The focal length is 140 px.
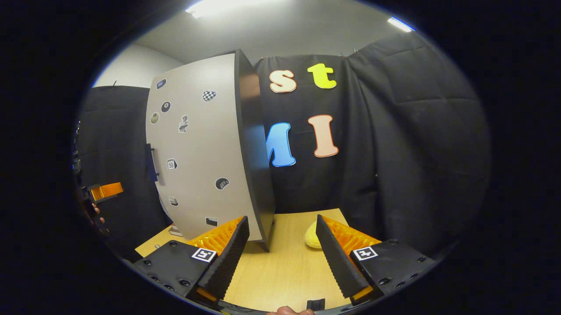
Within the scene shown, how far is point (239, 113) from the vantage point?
369 millimetres

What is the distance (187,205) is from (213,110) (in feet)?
1.316

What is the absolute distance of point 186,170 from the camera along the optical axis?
1.282 ft

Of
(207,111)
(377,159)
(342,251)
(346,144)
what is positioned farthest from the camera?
(346,144)

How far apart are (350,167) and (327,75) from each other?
2.595ft

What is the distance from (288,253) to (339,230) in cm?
52.3

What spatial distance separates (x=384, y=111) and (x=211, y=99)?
2.845 feet

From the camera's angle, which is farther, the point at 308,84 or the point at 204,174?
the point at 308,84

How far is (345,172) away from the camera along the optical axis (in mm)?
870

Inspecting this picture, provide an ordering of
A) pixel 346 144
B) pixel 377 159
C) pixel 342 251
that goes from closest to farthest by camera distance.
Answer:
pixel 342 251 < pixel 377 159 < pixel 346 144

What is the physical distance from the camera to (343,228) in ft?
0.352

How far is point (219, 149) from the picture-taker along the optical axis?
15.09 inches

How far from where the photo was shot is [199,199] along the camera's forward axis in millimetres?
409

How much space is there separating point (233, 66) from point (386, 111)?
0.808m

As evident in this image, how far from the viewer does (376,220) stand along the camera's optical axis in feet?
2.299

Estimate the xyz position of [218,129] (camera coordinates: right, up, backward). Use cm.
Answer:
(-18.5, 10.5, -37.4)

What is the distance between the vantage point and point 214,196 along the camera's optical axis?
1.332ft

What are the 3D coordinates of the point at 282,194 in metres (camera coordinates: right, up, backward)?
(0.008, -0.254, -0.895)

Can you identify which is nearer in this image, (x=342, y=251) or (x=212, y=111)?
(x=342, y=251)

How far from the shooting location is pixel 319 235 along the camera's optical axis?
124 mm

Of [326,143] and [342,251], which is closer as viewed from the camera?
[342,251]

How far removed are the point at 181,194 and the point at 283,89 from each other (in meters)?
0.894

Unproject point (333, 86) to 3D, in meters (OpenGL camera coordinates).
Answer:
(0.380, 0.611, -0.832)
